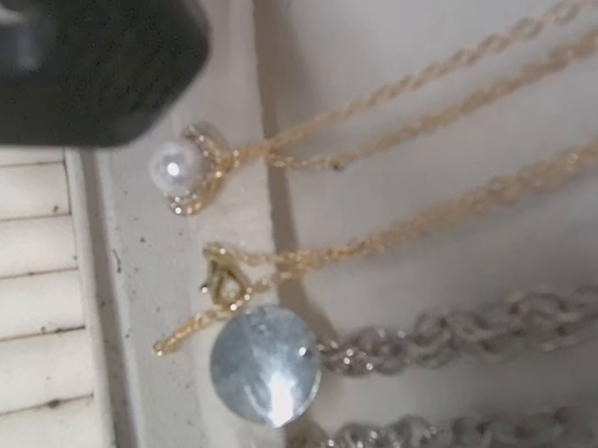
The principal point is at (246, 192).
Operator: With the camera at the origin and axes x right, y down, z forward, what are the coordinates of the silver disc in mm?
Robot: [3, 21, 98]
